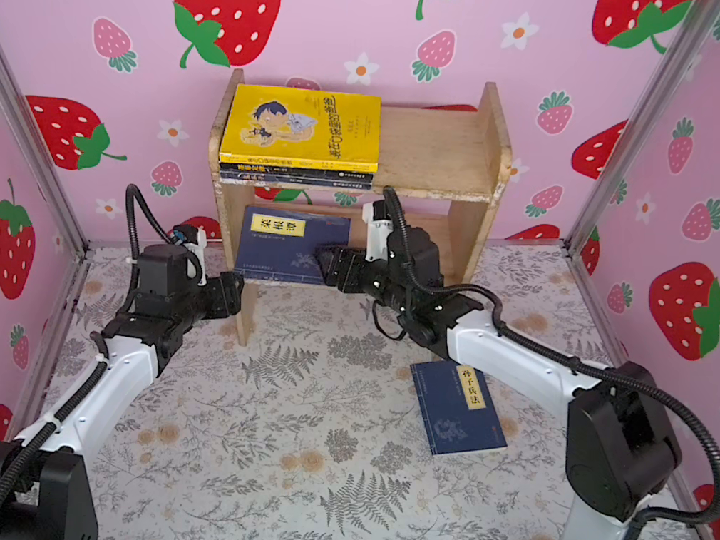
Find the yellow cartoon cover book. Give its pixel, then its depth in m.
(286, 127), 0.722 m
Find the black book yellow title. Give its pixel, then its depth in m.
(302, 177), 0.708 m
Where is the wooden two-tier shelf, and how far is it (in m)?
(453, 155), 0.752 m
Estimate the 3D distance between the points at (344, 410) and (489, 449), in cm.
26.1
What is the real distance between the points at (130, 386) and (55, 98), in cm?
68.6
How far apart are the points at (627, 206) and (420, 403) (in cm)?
61.6
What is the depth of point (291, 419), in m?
0.957
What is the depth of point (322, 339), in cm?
107.4
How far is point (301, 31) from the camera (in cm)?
91.4
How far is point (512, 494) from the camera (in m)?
0.869
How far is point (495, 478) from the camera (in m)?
0.890
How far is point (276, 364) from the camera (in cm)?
103.4
